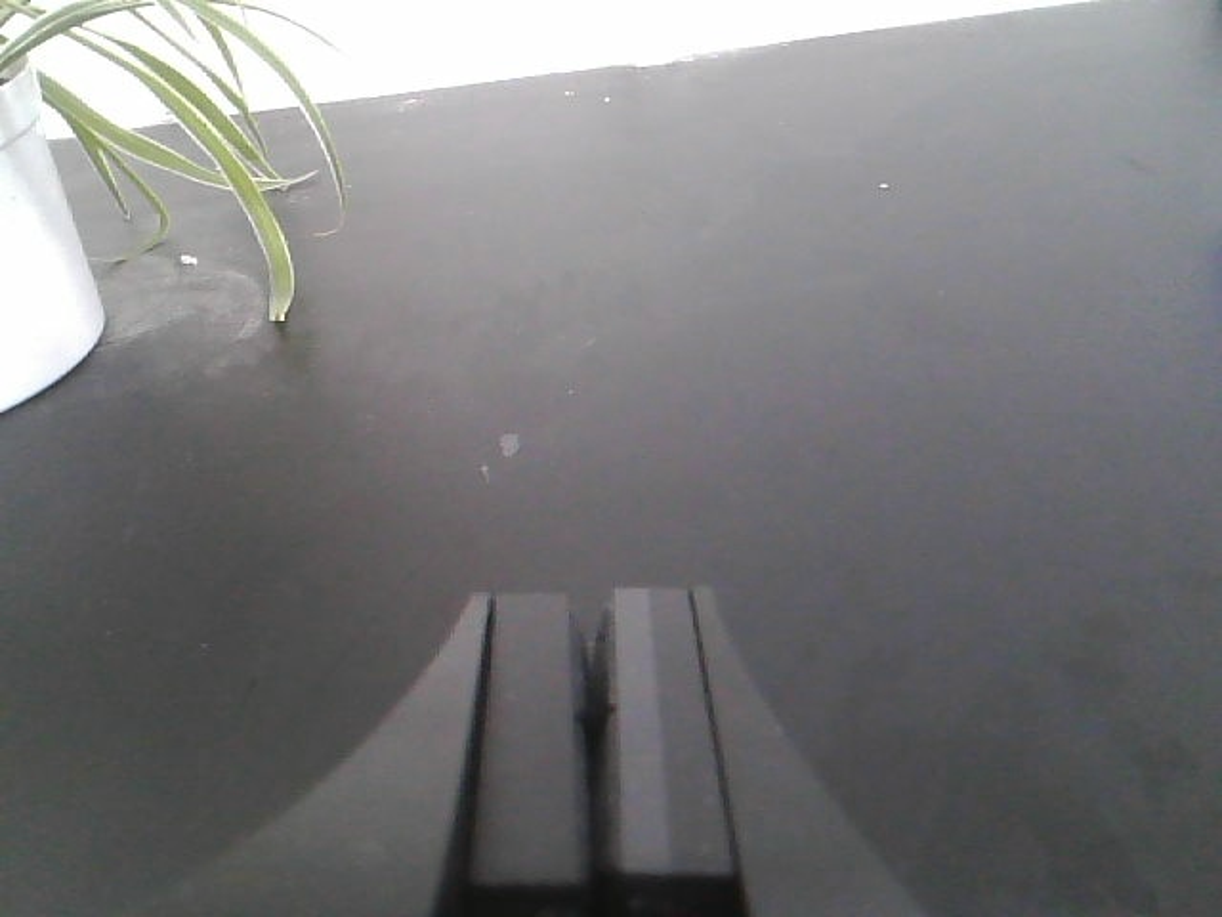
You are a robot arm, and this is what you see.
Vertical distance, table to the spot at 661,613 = 140 millimetres.
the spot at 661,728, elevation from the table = 145 millimetres.
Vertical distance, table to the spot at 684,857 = 150 millimetres.
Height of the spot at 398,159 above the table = 0 millimetres.
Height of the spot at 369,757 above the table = 150 millimetres.
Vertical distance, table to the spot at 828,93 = 0 millimetres.
